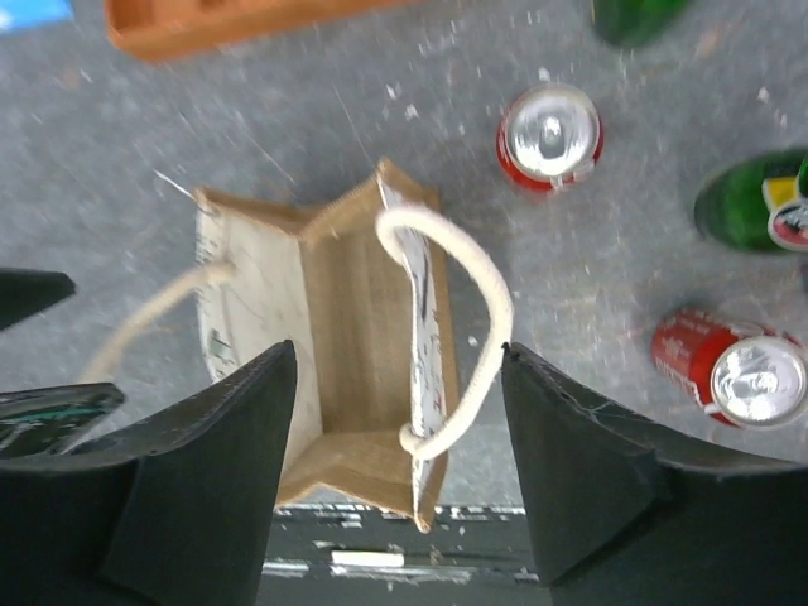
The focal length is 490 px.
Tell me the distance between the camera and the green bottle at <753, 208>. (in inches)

The estimated depth of the green bottle at <753, 208> from the camera is 11.6 inches.

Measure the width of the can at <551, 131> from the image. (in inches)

The can at <551, 131> has a width of 2.4 inches.

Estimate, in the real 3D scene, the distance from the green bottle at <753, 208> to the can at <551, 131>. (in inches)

A string stretched from the green bottle at <753, 208> to the can at <551, 131> would measure 5.2 inches.

